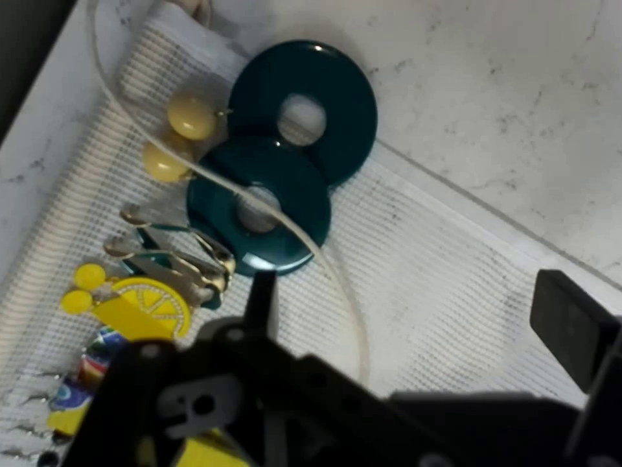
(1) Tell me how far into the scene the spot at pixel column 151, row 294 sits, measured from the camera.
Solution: Approximately 19.1cm.
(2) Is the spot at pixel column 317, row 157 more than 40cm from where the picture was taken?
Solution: No.
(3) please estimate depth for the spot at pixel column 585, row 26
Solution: Approximately 17.2cm.
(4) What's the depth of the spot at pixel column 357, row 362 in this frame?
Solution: Approximately 19.8cm.
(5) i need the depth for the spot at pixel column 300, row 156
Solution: Approximately 17.5cm.
